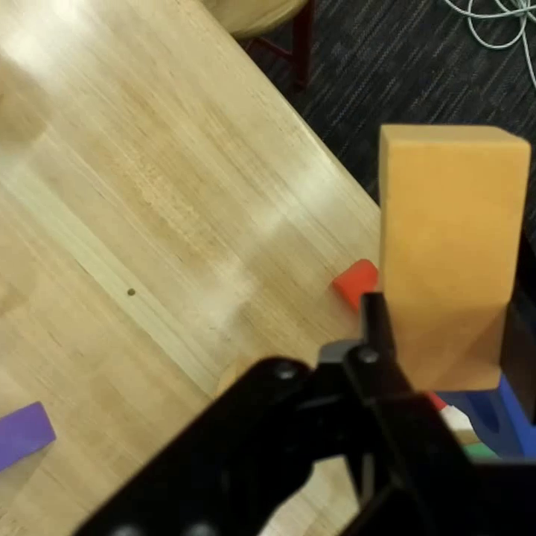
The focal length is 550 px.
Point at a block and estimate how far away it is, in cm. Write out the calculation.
Location: (454, 246)
Edge pixels: (451, 390), (455, 125)
Apparent span = √((455 - 451)² + (390 - 125)²) = 265 px
Actual span ≈ 8.2 cm
Depth = focal length · actual span / apparent span = 550 · 8.2 / 265 = 17.0 cm
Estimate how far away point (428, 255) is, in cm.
15.9
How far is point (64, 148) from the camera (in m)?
0.48
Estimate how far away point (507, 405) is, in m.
0.26
